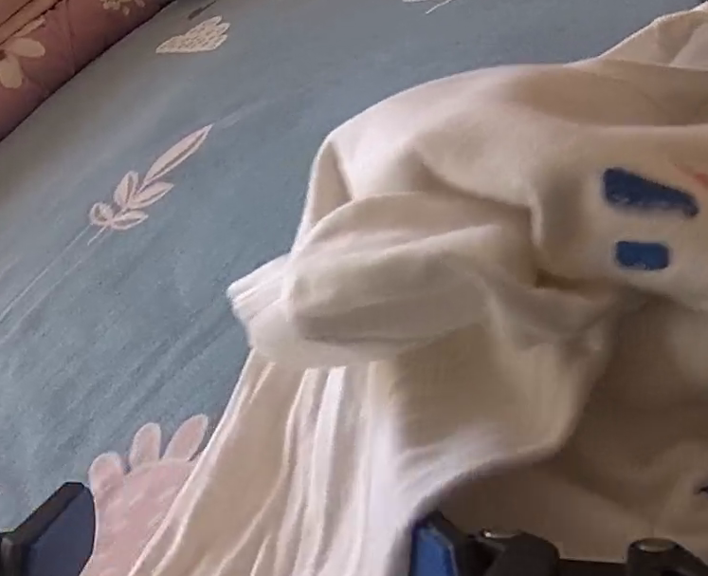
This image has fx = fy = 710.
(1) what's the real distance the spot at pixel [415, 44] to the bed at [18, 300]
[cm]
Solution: 34 centimetres
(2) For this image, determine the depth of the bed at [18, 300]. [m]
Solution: 0.47 metres
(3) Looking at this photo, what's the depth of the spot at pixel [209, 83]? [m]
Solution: 0.59 metres
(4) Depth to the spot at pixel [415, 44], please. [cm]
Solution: 48 centimetres
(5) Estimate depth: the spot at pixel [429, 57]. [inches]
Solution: 18 inches
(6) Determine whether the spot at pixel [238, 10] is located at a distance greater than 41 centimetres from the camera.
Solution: yes
